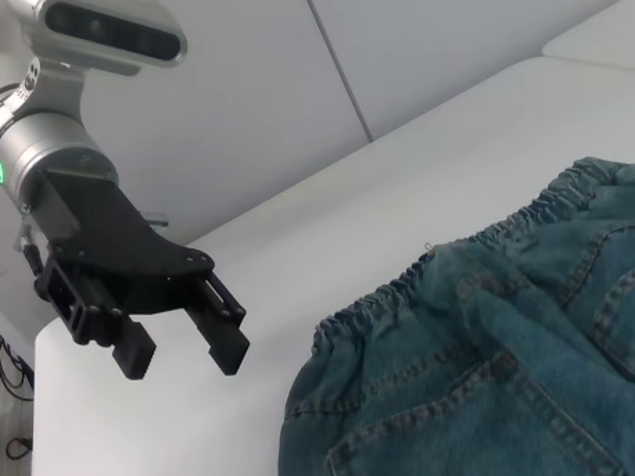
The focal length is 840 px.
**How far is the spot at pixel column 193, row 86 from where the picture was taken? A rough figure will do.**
Around 835 mm

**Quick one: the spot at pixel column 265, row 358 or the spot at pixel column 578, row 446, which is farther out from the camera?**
The spot at pixel column 265, row 358

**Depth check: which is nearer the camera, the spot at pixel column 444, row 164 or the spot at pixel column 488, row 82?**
The spot at pixel column 444, row 164

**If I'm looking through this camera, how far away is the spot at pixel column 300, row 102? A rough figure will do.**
Around 876 mm

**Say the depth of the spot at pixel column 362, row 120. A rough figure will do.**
Around 907 mm

